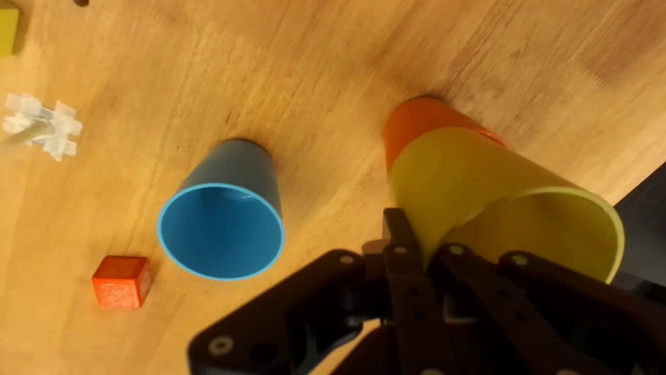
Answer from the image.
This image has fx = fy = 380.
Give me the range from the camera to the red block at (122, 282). I'd estimate 13 in.
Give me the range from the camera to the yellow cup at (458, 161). I'd estimate 6 in.
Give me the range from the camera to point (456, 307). I'd estimate 4 in.
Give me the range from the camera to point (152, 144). I'd estimate 11 in.
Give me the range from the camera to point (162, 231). I'd estimate 9 in.
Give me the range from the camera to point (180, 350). I'd estimate 17 in.
